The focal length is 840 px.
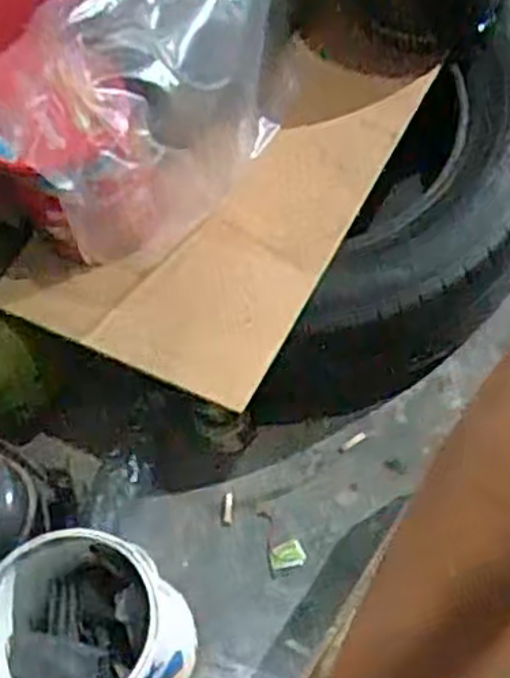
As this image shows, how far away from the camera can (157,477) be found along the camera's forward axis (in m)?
1.027

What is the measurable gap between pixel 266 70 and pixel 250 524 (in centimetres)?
53.5

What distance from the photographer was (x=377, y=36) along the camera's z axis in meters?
1.122

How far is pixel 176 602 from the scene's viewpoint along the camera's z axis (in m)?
0.971

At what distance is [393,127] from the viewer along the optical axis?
3.323 feet

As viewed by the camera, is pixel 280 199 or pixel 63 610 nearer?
pixel 63 610

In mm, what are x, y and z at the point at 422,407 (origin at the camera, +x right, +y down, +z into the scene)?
(217, 90, 1062)

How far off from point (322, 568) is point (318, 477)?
0.371 ft

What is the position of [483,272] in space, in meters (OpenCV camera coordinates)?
(0.266, -0.076, 0.955)

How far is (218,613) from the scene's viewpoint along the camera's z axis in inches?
38.04

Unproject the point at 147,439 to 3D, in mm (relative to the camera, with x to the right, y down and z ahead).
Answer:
(-127, 123, 1025)

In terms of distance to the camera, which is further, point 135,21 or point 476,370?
point 476,370

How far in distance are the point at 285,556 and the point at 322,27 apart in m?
0.639

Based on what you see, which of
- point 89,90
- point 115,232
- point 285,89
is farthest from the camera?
point 285,89

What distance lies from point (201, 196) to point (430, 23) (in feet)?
1.564

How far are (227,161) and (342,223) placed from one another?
5.76 inches

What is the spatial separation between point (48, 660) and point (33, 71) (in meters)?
0.582

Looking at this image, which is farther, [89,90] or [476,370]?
[476,370]

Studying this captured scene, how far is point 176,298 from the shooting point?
2.954ft

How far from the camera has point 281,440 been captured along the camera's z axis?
104.5 centimetres

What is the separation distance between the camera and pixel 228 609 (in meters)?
0.968

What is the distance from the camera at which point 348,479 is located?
102.9 cm

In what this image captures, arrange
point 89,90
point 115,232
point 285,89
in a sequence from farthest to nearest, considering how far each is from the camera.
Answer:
1. point 285,89
2. point 115,232
3. point 89,90
